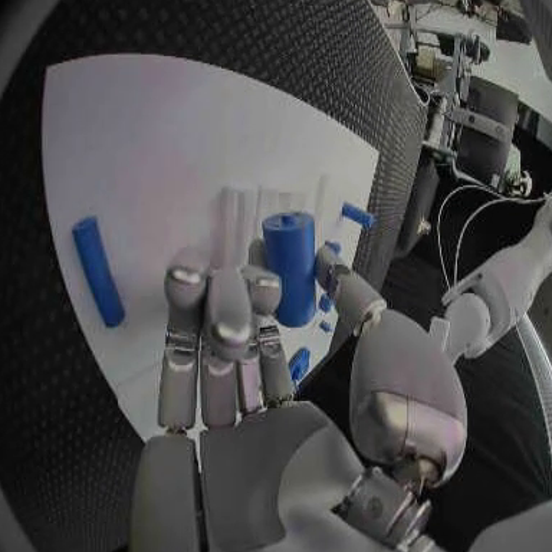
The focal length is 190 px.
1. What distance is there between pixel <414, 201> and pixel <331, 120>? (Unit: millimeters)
1307
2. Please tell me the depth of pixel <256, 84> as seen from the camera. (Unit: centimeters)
11.5
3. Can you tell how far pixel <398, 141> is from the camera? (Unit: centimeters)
32.7
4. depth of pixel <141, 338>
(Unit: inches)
4.8
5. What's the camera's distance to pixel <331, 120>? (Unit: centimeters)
17.6
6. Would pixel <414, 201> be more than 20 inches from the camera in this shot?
Yes
